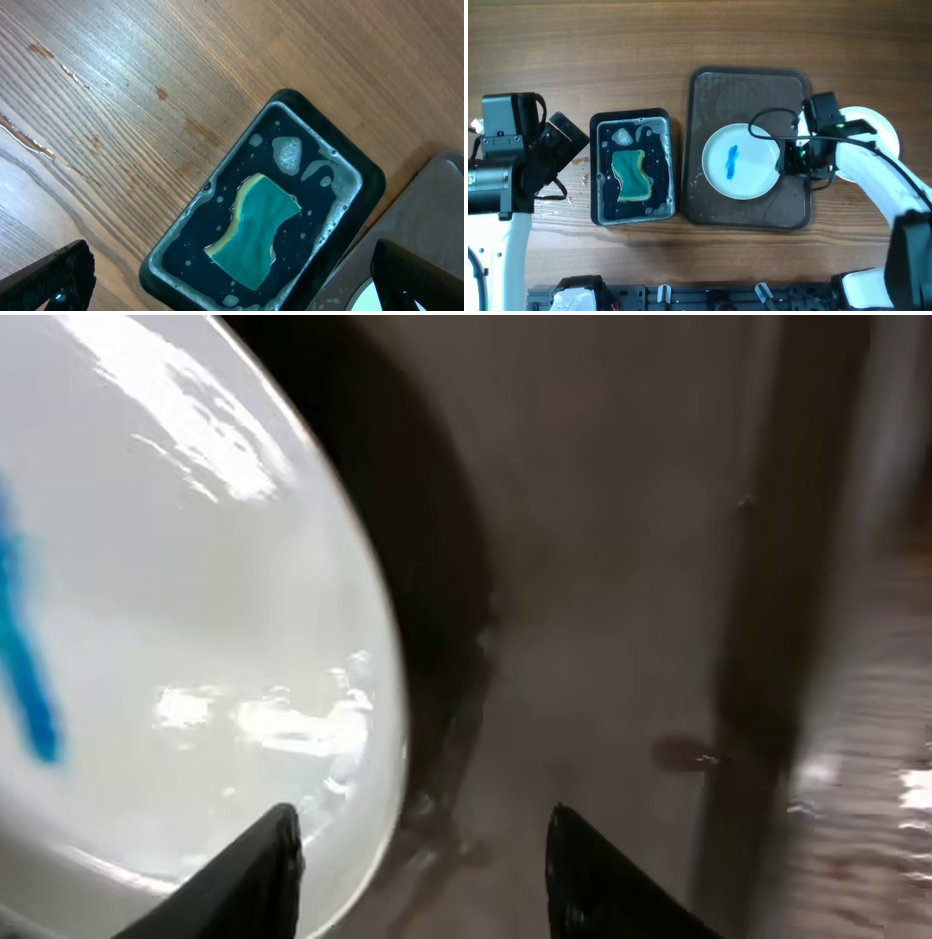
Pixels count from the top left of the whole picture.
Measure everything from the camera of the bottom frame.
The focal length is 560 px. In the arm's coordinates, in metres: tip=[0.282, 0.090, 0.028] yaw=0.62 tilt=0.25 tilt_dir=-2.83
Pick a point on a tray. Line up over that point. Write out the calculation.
Tray: pixel (618, 576)
Going straight down, the gripper lands at: (460, 727)
Offset right in the picture: about 0.030 m
Offset up in the picture: about 0.037 m
Picture right, in the arm's axes = (cos(yaw), sin(yaw)) = (cos(0.62), sin(0.62)) = (0.814, 0.581)
Picture up, in the arm's axes = (-sin(yaw), cos(yaw)) = (-0.581, 0.814)
Move = offset right * picture right + offset up * picture up = 0.030 * (0.814, 0.581) + 0.037 * (-0.581, 0.814) = (0.003, 0.048) m
Goal = tip + move = (0.282, 0.090) + (0.003, 0.048) = (0.285, 0.138) m
Distance to move = sqrt(0.003^2 + 0.048^2) = 0.048 m
Lined up before the move (within 0.02 m)? 0.048 >= 0.02, so no
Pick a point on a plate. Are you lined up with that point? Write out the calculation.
Plate: pixel (102, 612)
Going straight down, the gripper lands at: (460, 727)
Offset right in the picture: about -0.084 m
Offset up in the picture: about 0.023 m
Picture right, in the arm's axes = (cos(yaw), sin(yaw)) = (cos(0.62), sin(0.62)) = (0.814, 0.581)
Picture up, in the arm's axes = (-sin(yaw), cos(yaw)) = (-0.581, 0.814)
Move = offset right * picture right + offset up * picture up = -0.084 * (0.814, 0.581) + 0.023 * (-0.581, 0.814) = (-0.082, -0.030) m
Goal = tip + move = (0.282, 0.090) + (-0.082, -0.030) = (0.200, 0.060) m
Distance to move = sqrt((-0.082)^2 + (-0.030)^2) = 0.087 m
Lined up (within 0.02 m)? 0.087 >= 0.02, so no
